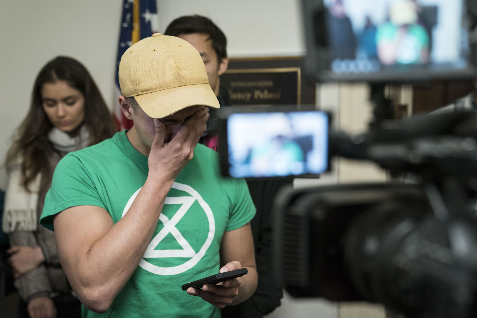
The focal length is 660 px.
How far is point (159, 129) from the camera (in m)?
1.36
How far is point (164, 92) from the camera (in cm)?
138.8
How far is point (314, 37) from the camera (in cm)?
96.7
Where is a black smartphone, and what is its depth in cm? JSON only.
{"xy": [215, 278], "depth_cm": 133.0}
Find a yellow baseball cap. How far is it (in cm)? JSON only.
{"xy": [164, 76], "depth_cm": 139.8}
